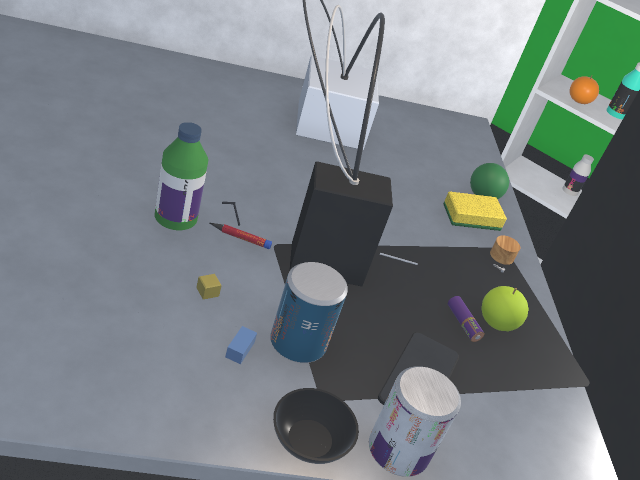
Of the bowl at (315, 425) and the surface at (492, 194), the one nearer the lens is the bowl at (315, 425).
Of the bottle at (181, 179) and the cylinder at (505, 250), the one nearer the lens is the bottle.
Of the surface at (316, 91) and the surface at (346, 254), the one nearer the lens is the surface at (346, 254).
